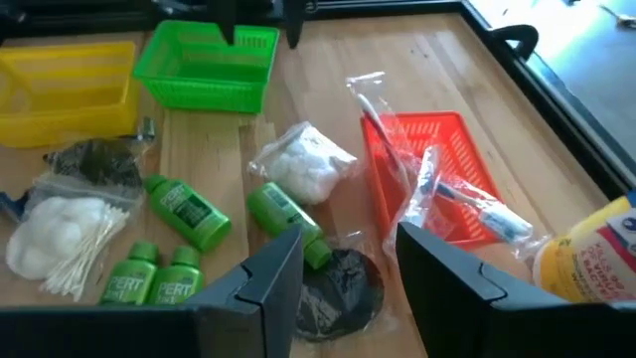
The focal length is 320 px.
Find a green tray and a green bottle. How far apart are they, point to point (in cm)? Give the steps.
Green tray: at (197, 60), depth ≈ 44.1 cm
Green bottle: at (180, 205), depth ≈ 29.9 cm
Offset across the image ≈ 19.3 cm
Depth offset = 44.1 − 29.9 = 14.2 cm
Straight-line distance = √(offset across the image² + depth offset²) = √(19.3² + 14.2²) = 24.0 cm
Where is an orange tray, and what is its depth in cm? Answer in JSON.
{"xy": [462, 162], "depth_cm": 33.5}
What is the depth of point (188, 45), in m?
0.43
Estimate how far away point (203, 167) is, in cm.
35.3
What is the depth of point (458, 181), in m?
0.31
